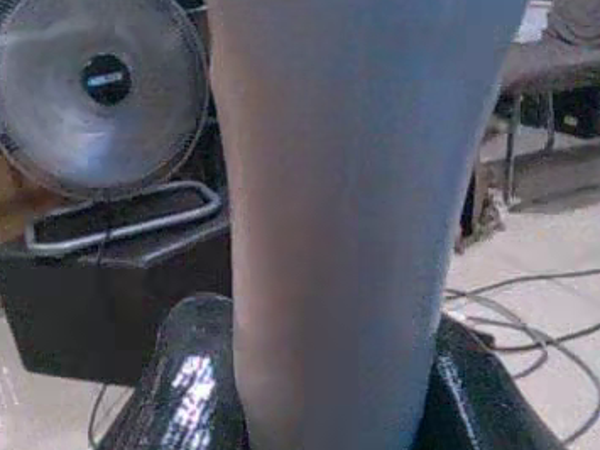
Of the spot at pixel (81,153) and the spot at pixel (438,398), the more distant from the viewpoint is the spot at pixel (81,153).
Of the spot at pixel (247,428) and the spot at pixel (180,44), the more distant from the viewpoint is the spot at pixel (180,44).
A string stretched from the spot at pixel (247,428) to the spot at pixel (438,398) would measure 0.019 m.
The Euclidean distance from the spot at pixel (173,85) to the spot at pixel (10,105) measures 0.284 m.
From the viewpoint of this photo, the spot at pixel (10,105) is 1.091 m away.
